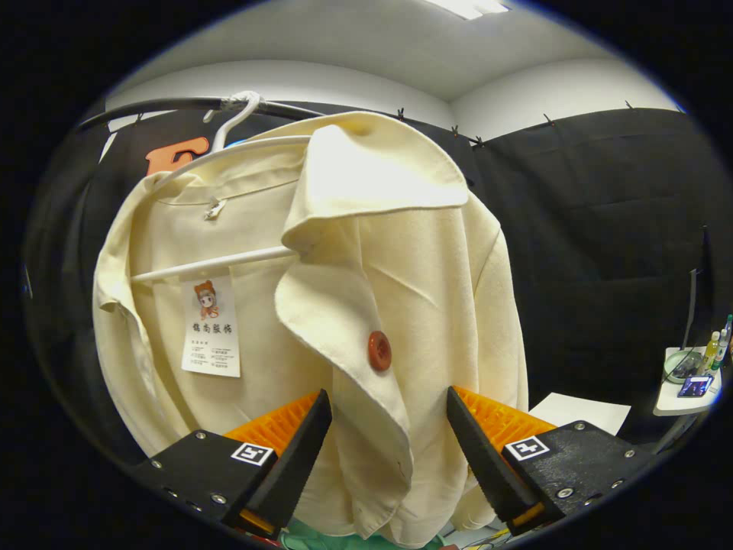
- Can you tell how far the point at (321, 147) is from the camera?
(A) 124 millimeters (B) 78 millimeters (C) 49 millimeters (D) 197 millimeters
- (A) 124 millimeters
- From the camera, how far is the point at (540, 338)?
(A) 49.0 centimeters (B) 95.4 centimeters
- (B) 95.4 centimeters
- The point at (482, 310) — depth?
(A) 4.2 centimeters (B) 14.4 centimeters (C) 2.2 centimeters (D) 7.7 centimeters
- (B) 14.4 centimeters
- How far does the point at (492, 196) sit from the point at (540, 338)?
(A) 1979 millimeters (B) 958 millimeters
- (B) 958 millimeters
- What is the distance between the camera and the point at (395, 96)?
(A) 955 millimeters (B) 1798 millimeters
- (B) 1798 millimeters
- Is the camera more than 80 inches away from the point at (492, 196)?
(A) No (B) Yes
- (A) No
